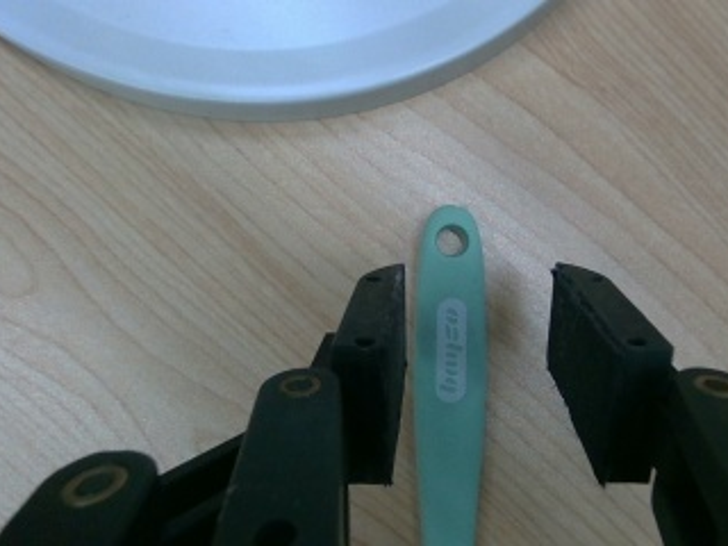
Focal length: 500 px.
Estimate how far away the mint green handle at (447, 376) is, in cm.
12.1
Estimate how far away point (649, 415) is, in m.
0.073
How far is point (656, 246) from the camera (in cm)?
13.0
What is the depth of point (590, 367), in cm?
8.0
